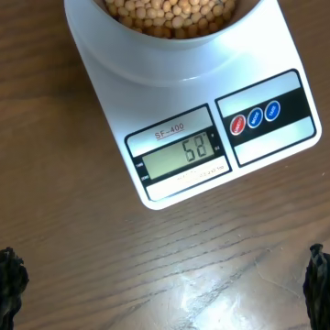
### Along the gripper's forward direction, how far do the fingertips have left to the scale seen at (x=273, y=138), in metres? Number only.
0.144

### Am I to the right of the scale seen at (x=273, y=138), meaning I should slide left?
no

